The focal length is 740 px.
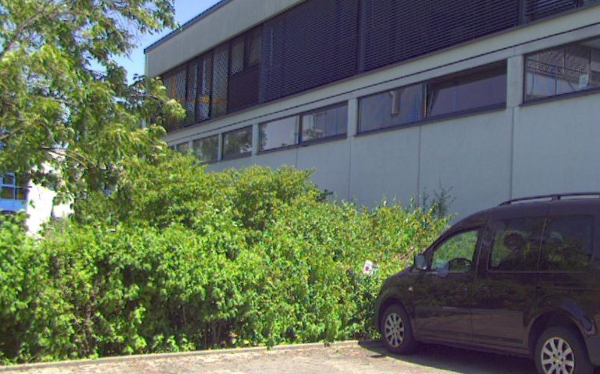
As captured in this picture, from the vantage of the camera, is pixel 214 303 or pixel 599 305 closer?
pixel 599 305

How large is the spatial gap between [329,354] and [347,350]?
28cm

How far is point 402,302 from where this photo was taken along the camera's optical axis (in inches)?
359

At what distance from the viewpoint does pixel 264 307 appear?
9.51 meters

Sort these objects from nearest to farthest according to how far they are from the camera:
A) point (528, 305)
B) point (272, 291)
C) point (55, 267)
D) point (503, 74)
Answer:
1. point (528, 305)
2. point (55, 267)
3. point (272, 291)
4. point (503, 74)

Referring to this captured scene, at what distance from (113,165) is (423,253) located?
5.04 metres

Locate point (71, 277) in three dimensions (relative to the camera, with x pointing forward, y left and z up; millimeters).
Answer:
(8516, 2560, -987)

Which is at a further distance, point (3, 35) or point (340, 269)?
point (340, 269)

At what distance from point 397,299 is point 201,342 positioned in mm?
2556

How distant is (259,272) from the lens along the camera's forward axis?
9.64 metres

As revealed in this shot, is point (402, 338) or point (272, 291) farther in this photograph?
point (272, 291)

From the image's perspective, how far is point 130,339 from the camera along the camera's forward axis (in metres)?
8.66

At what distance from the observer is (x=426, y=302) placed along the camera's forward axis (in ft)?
28.2

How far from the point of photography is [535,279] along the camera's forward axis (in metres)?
7.11

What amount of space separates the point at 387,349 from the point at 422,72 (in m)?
8.93

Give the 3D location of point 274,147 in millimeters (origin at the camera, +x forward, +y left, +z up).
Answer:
(22629, 721, 1138)

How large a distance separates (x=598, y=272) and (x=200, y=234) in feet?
16.1

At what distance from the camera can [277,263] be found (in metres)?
10.1

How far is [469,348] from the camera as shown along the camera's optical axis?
903 cm

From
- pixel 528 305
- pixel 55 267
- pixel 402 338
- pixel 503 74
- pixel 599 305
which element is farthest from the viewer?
pixel 503 74

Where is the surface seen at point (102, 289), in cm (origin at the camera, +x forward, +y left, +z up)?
(845, 219, -111)

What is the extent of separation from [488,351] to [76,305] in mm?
4883

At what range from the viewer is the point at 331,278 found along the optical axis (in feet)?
33.7
